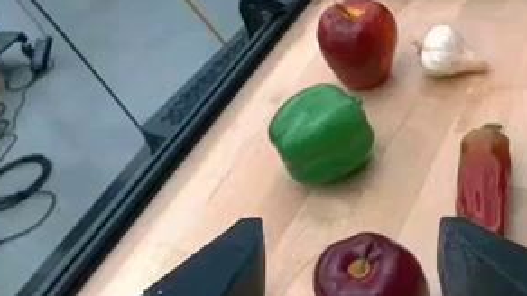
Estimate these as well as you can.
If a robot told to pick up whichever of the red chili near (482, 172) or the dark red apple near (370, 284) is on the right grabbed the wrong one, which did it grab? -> The dark red apple
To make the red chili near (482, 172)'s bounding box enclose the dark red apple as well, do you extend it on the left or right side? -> Left
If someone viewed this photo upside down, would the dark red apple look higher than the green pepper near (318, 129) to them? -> Yes
